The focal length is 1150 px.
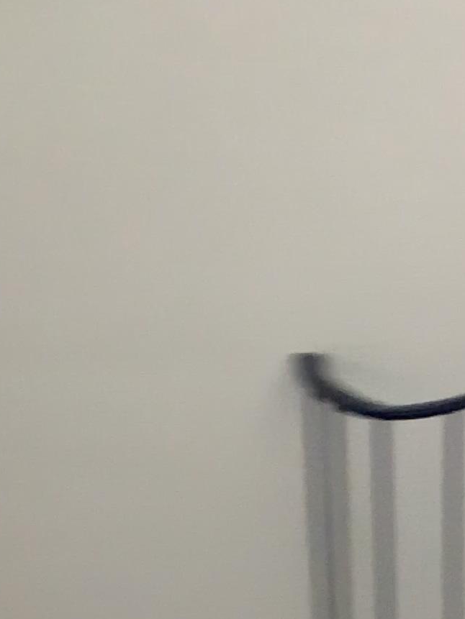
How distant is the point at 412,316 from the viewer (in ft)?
6.93

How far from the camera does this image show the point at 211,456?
227cm

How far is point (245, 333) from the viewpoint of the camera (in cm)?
218

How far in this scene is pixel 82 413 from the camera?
2.29 m

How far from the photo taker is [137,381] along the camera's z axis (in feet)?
7.38

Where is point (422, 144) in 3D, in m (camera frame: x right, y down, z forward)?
(0.33, -0.29, 2.02)

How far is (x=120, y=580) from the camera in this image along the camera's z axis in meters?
2.38

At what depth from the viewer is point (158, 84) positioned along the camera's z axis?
2.08m

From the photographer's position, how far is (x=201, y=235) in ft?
7.04

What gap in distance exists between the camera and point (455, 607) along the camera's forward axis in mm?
2253
